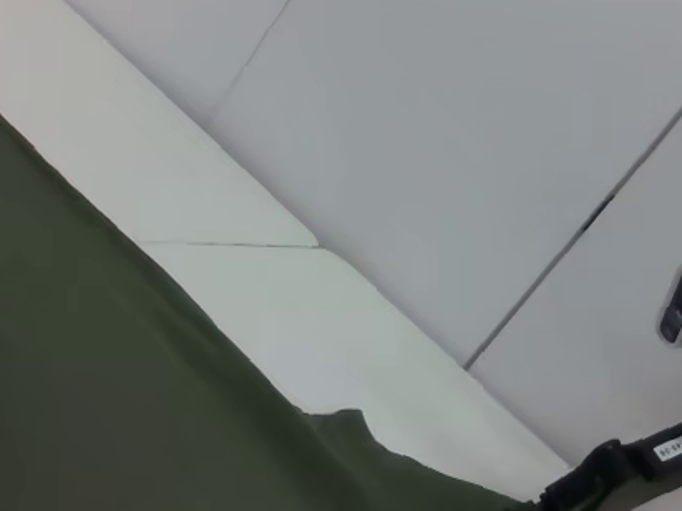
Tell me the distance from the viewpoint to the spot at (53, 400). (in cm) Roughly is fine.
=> Somewhere near 49 centimeters.
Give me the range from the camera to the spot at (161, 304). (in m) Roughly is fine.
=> I'd say 0.65 meters.
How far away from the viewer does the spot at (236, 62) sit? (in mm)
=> I'd say 1051 millimeters.
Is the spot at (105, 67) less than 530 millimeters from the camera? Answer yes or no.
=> No
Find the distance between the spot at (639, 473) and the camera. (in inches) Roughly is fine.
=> I'd say 26 inches.
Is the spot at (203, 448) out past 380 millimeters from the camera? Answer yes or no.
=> Yes
